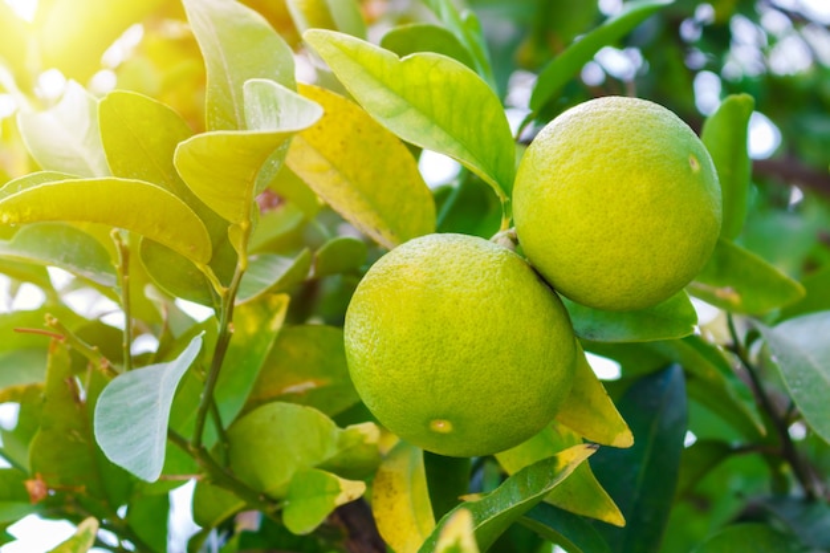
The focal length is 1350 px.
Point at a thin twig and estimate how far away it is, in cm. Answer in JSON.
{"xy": [774, 417], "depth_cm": 52.4}
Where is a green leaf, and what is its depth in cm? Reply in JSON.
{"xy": [426, 104], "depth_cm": 38.7}
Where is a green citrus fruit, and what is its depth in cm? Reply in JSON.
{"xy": [459, 345], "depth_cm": 35.1}
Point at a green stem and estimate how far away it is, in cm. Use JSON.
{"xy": [220, 341], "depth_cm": 39.4}
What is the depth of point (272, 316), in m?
0.449
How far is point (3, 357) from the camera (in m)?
0.468
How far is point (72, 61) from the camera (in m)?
0.603
